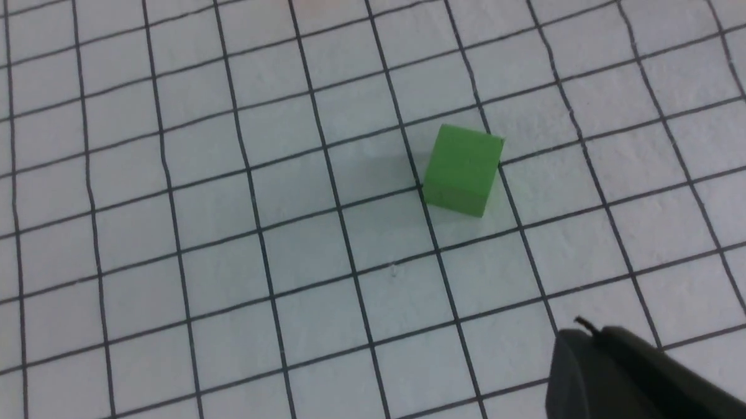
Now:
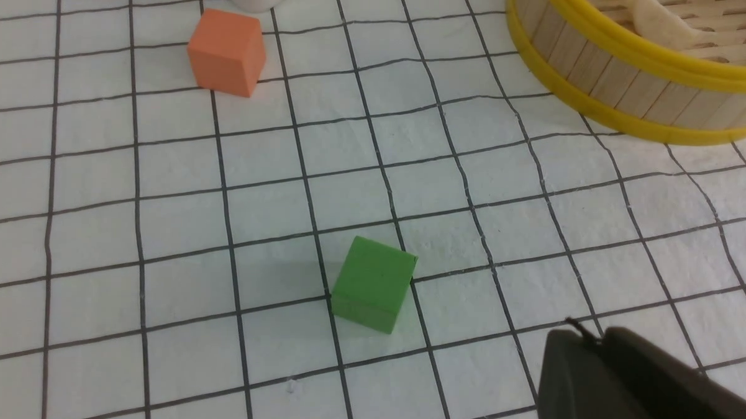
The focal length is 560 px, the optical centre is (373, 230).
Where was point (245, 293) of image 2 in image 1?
[342, 190]
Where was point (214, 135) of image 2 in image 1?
[295, 37]
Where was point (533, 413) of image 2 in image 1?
[627, 281]
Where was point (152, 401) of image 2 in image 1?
[275, 291]
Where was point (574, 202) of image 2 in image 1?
[669, 64]
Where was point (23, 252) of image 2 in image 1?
[143, 170]
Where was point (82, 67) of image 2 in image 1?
out of view
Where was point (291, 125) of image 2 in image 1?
[367, 16]
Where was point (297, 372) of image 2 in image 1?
[397, 258]
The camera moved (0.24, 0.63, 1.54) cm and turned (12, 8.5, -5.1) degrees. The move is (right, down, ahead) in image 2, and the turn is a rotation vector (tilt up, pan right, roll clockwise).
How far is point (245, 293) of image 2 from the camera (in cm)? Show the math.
Match in image 1: (342, 190)
Lens distortion: small
Corrected for the turn = (342, 190) rotated by (-12, -8.5, 5.1) degrees = (255, 302)
Parallax in x = 255 - 245 = 10 px
Pixels from centre = 255 - 373 = -118 px
Depth = (focal length * move right - pixels from centre * move ahead) / parallax = (560 * 0.24 - (-118) * 1.54) / 10 = (134.4 - (-181.72)) / 10 = 316.12 / 10 = 31.6 cm
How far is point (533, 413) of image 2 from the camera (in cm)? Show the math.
Match in image 1: (627, 281)
Lens distortion: small
Corrected for the turn = (627, 281) rotated by (-12, -8.5, 5.1) degrees = (531, 416)
Parallax in y = 416 - 413 = 3 px, too small to triangulate
Depth by eye ~ 28.8 cm
